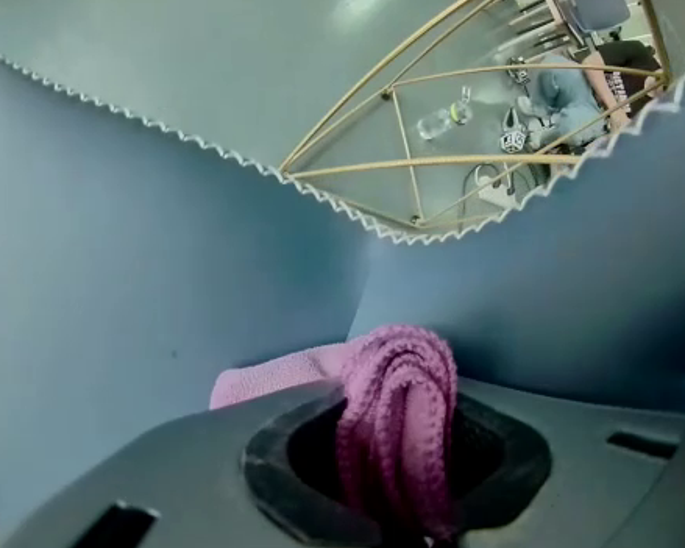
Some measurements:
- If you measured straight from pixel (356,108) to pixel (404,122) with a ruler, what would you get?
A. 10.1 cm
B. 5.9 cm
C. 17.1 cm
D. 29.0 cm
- C
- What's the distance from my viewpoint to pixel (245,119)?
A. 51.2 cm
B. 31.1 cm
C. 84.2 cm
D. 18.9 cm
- A
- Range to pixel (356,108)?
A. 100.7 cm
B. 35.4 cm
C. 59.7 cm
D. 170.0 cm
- C
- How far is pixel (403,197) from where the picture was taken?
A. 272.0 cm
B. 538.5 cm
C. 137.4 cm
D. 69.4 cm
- D
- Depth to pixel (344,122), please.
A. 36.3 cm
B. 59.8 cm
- B
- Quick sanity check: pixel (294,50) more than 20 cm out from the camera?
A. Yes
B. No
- A
